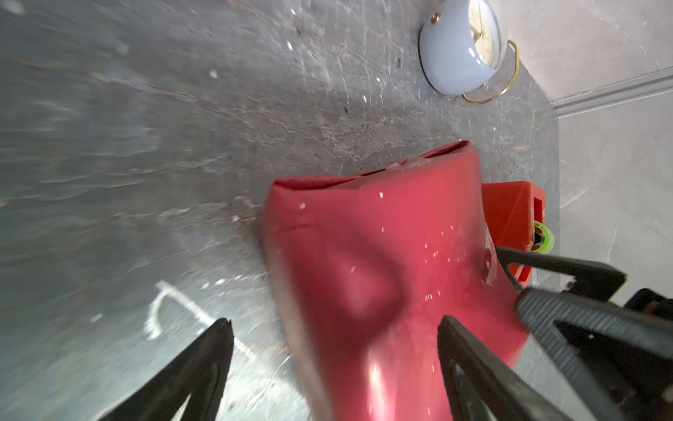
hey which is further back, the spot at pixel (193, 18) or the spot at pixel (394, 229)
Answer in a sentence. Answer: The spot at pixel (193, 18), it's more distant.
Find the distance between the spot at pixel (222, 405) and the spot at pixel (119, 150). Tell me briefly. Answer: Somewhere around 138 mm.
depth from camera for the spot at pixel (592, 163)
Answer in a sentence. Answer: It's roughly 567 mm from the lens.
How far is the spot at pixel (550, 190) beyond the spot at pixel (497, 167) as seen from the camera? Answer in a sentence. Answer: The spot at pixel (550, 190) is farther by 163 mm.
